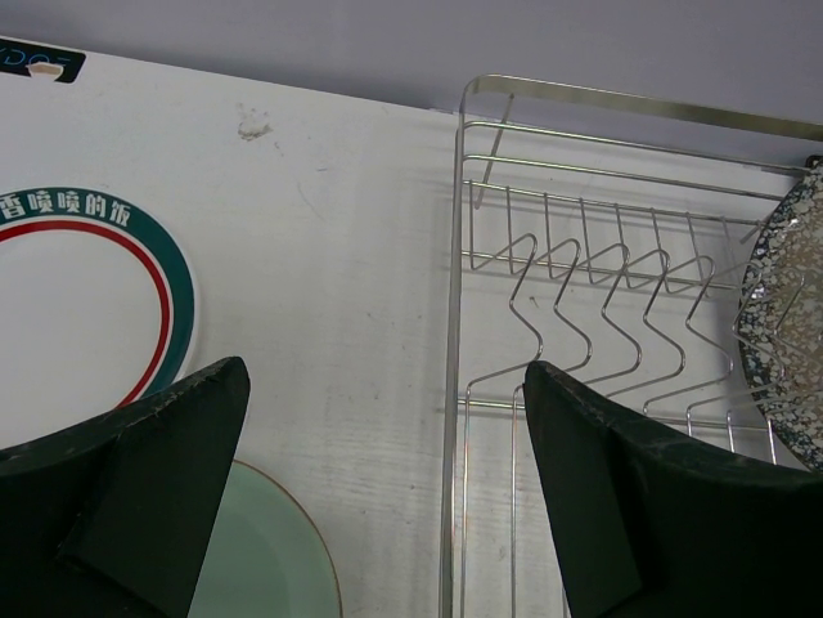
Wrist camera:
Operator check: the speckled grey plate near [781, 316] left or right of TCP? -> right
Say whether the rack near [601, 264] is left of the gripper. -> no
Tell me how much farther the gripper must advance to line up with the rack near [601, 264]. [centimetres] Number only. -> 20.6
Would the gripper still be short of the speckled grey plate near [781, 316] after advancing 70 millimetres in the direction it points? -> yes
